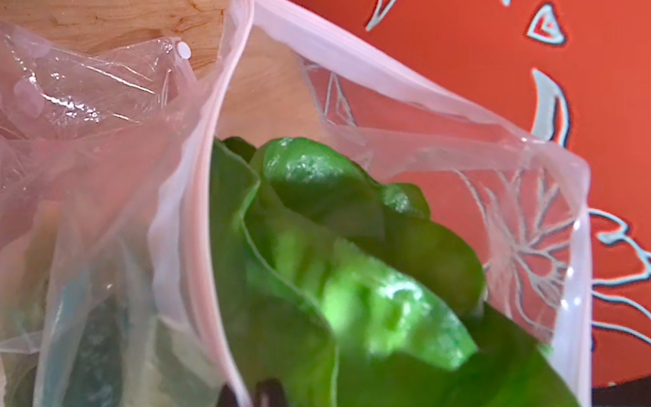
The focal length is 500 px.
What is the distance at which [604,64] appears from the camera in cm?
54.3

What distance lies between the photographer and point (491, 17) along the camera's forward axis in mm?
572

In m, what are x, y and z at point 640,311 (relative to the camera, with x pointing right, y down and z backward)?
(0.331, 0.101, -0.624)

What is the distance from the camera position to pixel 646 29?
51.6 cm

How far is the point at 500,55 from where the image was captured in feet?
1.914

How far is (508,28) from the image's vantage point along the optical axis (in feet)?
1.870

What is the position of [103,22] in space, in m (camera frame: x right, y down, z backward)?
(-0.190, -0.145, -0.394)

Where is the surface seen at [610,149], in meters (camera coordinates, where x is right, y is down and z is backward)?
(0.290, -0.059, -0.572)

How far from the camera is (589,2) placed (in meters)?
0.527

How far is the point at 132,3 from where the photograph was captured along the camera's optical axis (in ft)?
1.391

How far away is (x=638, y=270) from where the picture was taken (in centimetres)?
60.8

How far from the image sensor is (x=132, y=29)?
41.8cm
